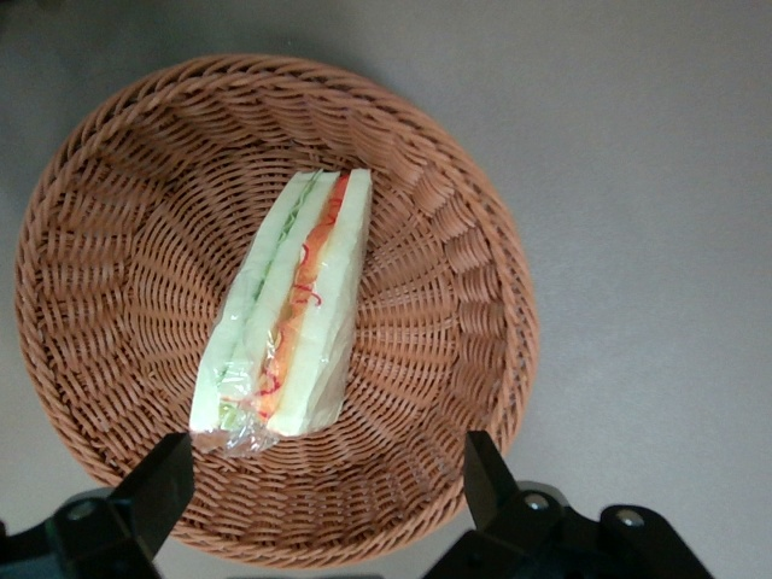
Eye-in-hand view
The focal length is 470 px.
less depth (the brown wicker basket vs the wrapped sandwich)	wrapped sandwich
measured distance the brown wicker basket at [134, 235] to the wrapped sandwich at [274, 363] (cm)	16.7
